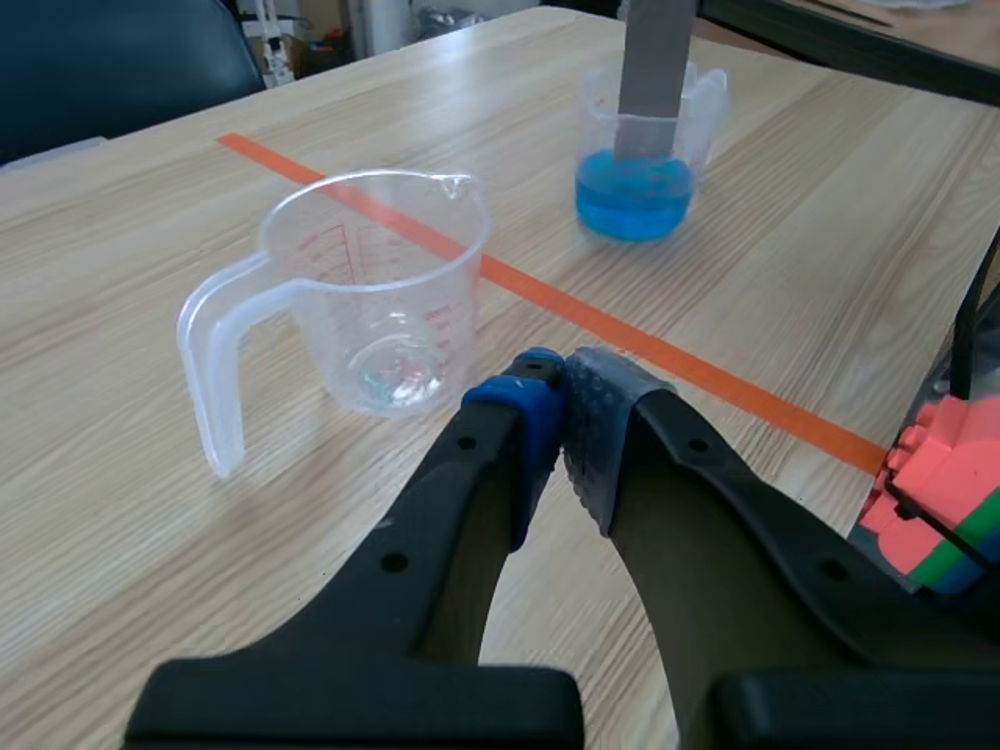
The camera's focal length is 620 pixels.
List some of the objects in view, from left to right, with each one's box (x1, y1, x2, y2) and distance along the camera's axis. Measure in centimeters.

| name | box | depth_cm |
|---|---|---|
| dark blue chair | [0, 0, 264, 164] | 58.6 |
| clear plastic measuring cup | [178, 170, 489, 477] | 30.8 |
| orange tape strip | [219, 134, 886, 475] | 28.4 |
| measuring cup with blue liquid | [577, 62, 728, 241] | 36.7 |
| red plastic block | [859, 397, 1000, 575] | 23.6 |

